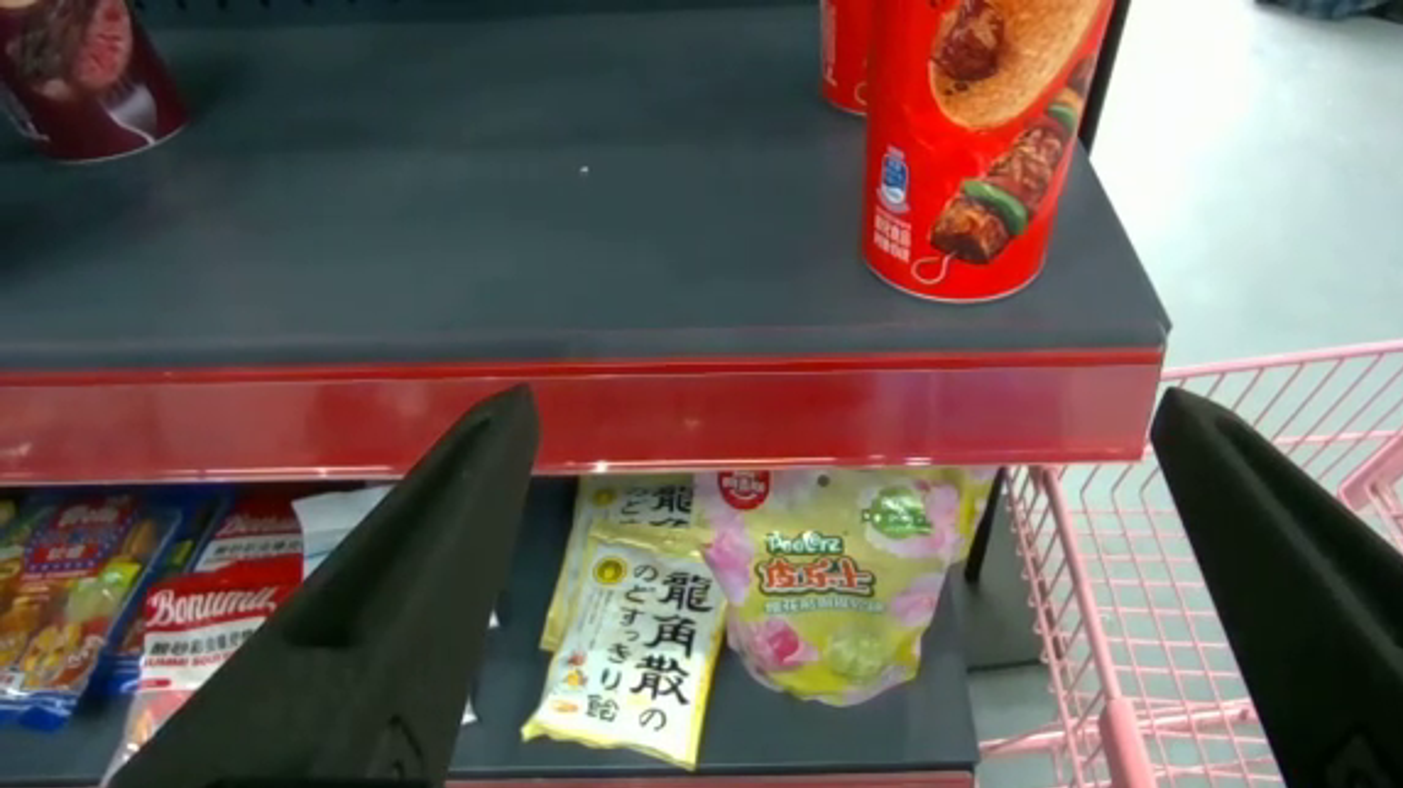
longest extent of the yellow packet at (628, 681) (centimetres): 18.2
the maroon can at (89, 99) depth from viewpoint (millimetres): 339
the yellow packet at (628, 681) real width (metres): 0.123
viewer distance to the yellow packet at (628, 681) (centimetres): 60.2
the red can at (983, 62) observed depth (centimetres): 21.9
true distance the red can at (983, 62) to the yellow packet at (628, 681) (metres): 0.508
